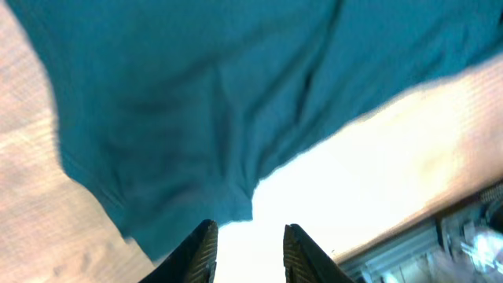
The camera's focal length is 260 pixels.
Give the lateral move that would center the gripper on the cloth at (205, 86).
50 mm to the left
For the gripper to line up with the cloth, what vertical move in the tool frame is needed?
5 mm up
if the hand moves 290 mm straight ahead, does it still fall short of the cloth
Write 1 for yes and 0 for no.
0
